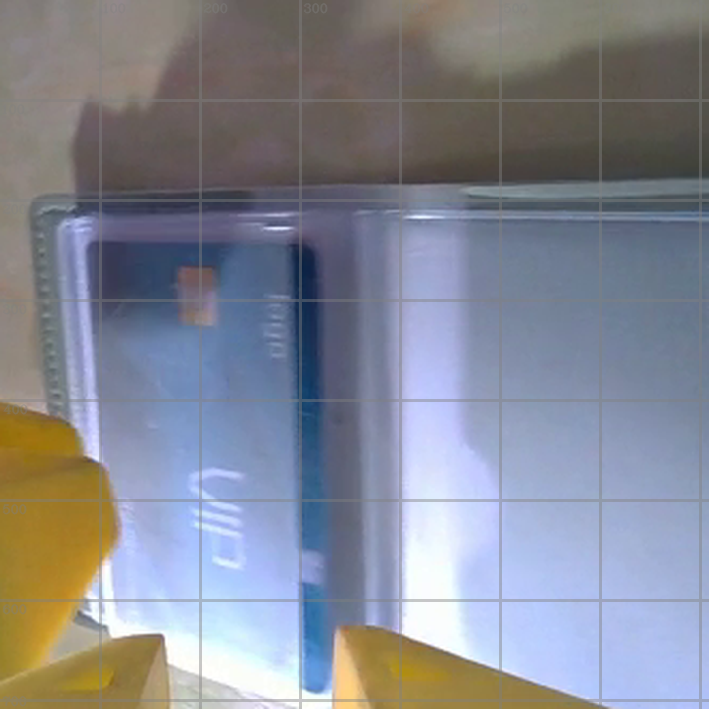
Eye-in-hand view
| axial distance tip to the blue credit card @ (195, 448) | 2.8 inches |
